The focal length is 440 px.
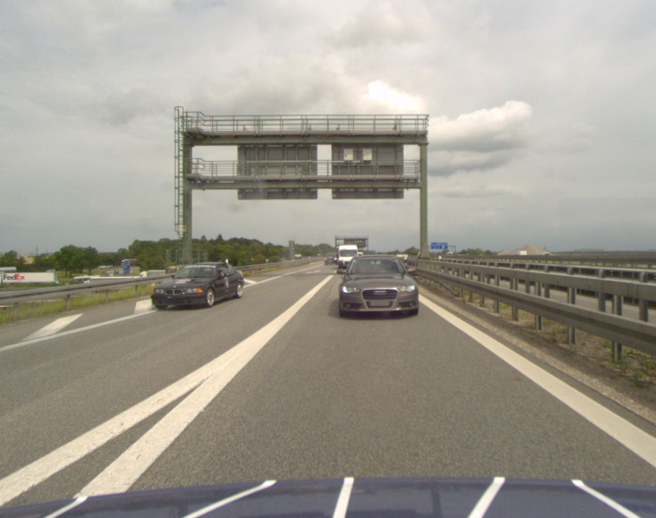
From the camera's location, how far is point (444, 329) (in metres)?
8.93

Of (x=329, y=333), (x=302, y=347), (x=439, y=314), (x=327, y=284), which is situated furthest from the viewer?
(x=327, y=284)

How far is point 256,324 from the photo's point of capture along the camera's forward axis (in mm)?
10567

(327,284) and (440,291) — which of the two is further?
(327,284)

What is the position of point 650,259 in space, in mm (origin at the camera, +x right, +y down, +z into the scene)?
(14237, -13, 18860)

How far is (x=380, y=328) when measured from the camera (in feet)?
30.6

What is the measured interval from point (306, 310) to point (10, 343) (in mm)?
6814

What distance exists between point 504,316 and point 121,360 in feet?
27.8

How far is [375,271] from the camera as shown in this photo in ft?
43.4

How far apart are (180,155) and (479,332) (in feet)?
81.1

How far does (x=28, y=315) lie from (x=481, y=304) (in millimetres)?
13536

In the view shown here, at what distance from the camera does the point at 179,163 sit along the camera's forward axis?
2786 centimetres

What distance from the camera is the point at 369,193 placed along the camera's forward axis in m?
29.4

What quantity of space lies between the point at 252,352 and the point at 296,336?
1453 millimetres

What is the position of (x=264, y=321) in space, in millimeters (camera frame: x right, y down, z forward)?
(-1527, 1526, 11088)

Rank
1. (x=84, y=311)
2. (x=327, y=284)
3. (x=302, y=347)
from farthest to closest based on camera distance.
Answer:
(x=327, y=284) → (x=84, y=311) → (x=302, y=347)

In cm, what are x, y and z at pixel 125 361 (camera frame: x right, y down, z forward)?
(-328, 166, 743)

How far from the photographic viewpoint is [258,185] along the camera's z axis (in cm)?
2882

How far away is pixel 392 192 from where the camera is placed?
29323 mm

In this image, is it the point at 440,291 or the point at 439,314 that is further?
the point at 440,291

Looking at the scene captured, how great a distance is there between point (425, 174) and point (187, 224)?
1543cm

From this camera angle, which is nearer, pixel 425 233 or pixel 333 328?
pixel 333 328

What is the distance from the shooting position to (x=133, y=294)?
2158 cm
